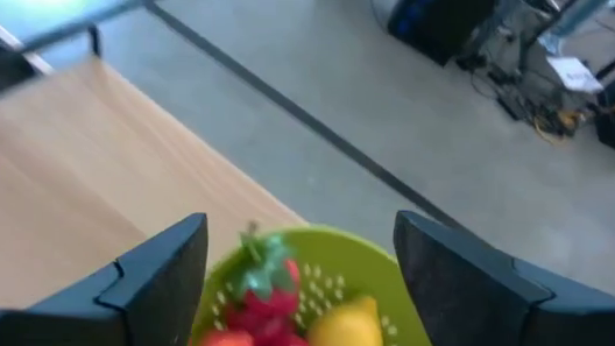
distance, fingertips to the yellow lemon @ x=346, y=339: 12.1 cm
in-plane offset from the tool axis to the strawberry @ x=264, y=287: 1.5 cm left / 5.9 cm down
forward reach from the jaw tips to the strawberry @ x=264, y=287: 5.1 cm
